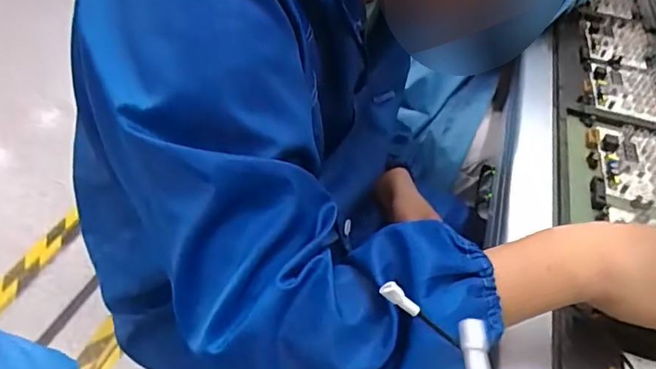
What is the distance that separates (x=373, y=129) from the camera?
2.101 feet

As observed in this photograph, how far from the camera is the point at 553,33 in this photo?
2.695 feet

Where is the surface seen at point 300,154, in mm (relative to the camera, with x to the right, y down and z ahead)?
(-20, -22, 365)

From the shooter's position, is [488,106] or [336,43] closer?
[336,43]

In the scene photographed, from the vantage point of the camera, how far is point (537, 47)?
0.797 metres

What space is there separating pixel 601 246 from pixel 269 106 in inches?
10.49

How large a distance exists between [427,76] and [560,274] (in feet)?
1.919

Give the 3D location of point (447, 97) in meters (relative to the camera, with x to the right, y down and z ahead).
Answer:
(0.220, -0.160, 0.894)

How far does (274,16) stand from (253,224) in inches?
6.04

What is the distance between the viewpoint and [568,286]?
0.347 meters

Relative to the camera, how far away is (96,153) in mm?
504

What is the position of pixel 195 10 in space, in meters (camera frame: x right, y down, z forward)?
(-0.092, -0.122, 0.347)

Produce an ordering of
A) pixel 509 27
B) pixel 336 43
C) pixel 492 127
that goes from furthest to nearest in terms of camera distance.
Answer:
pixel 492 127
pixel 509 27
pixel 336 43

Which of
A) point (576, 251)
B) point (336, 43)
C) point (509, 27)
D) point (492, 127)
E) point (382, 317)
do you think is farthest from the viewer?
point (492, 127)

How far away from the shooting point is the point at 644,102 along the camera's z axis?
0.688 metres

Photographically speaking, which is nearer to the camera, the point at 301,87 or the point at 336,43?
the point at 301,87

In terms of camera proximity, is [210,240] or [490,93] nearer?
[210,240]

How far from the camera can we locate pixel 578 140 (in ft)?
2.013

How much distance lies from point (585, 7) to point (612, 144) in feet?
1.441

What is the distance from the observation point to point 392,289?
0.250 meters

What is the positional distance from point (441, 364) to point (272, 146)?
0.188 m

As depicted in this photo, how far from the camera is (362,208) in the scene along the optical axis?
2.105 feet

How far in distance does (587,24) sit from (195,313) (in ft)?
2.727
